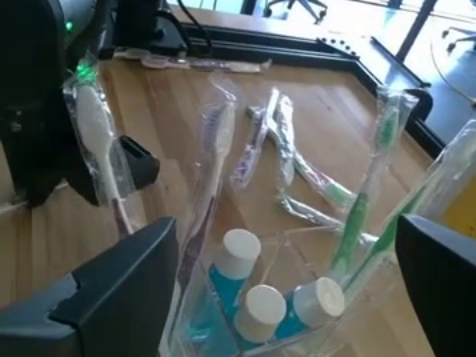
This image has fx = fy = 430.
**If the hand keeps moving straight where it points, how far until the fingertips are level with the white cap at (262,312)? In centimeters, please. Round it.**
Around 8cm to go.

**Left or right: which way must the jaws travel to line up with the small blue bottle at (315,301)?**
Easy: right.

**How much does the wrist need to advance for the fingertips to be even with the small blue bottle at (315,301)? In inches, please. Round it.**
4in in the pointing direction.

